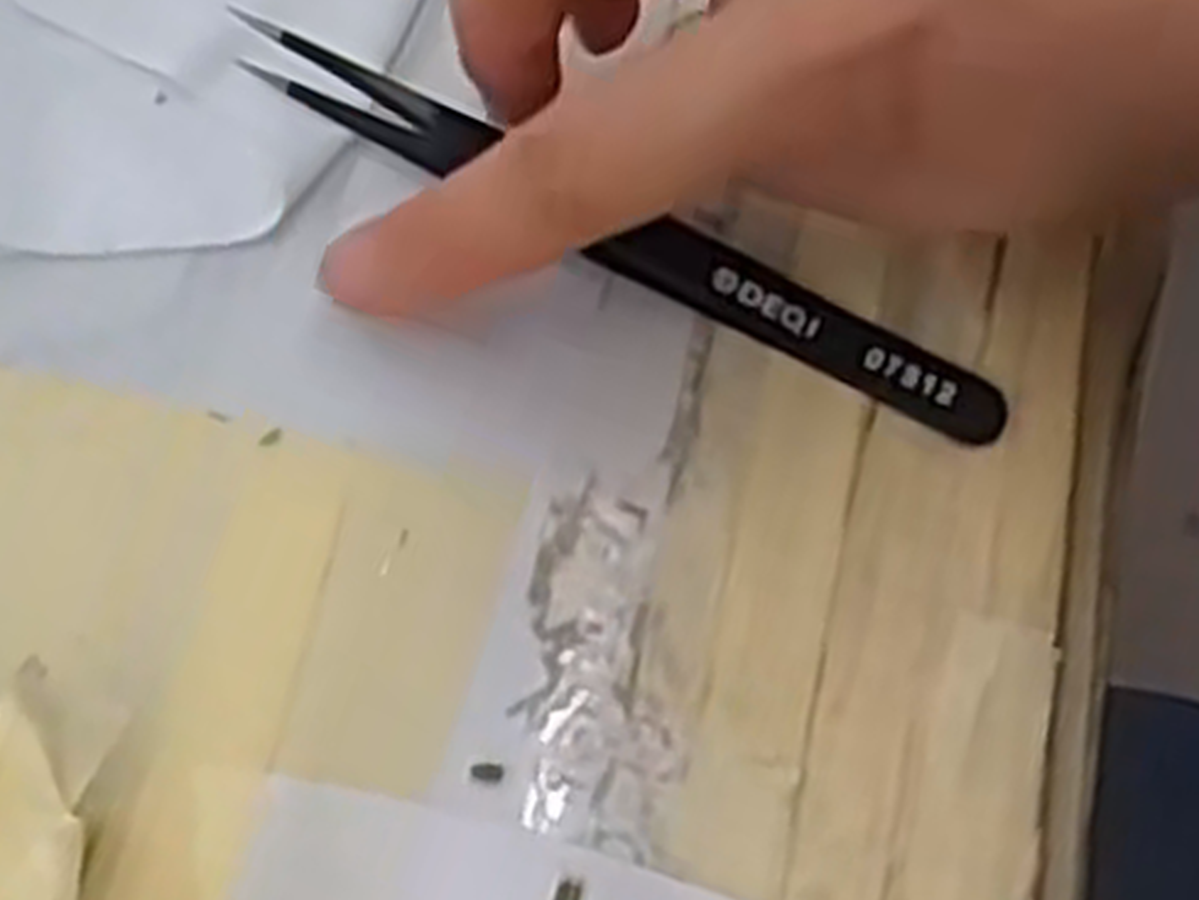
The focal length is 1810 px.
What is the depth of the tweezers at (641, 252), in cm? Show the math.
Edges: (253, 31), (1005, 410)
Real span across the line of sight ≈ 13.0 cm
Span in the image = sqrt((1005 - 253)^2 + (410 - 31)^2) = 842 px
Distance from the camera = focal length * real span / span in the image = 1810 * 13.0 / 842 = 27.9 cm
